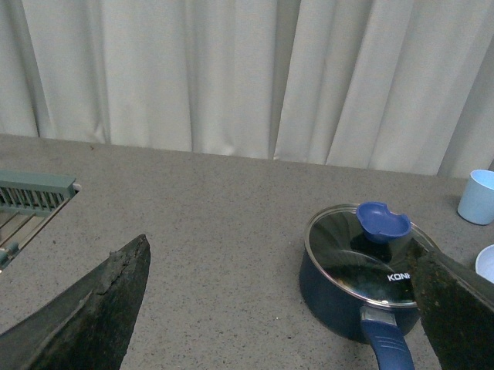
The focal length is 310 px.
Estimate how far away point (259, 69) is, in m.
0.62
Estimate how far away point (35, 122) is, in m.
0.76
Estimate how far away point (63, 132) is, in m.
0.76
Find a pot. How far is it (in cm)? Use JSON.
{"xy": [340, 296], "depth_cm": 33.9}
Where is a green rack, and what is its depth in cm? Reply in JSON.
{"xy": [32, 197], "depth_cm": 62.9}
